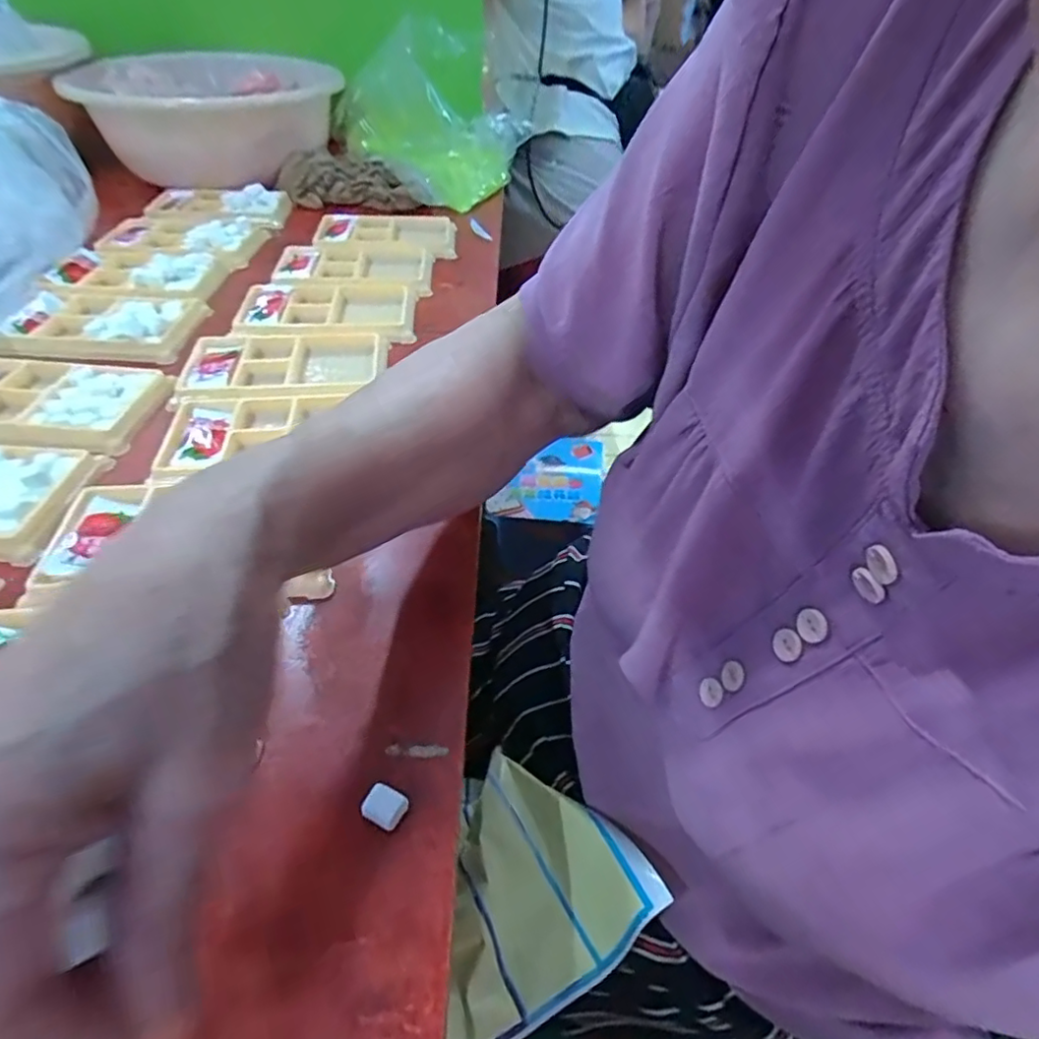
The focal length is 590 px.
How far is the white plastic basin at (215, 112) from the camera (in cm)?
62.9
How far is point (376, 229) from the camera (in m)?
0.574
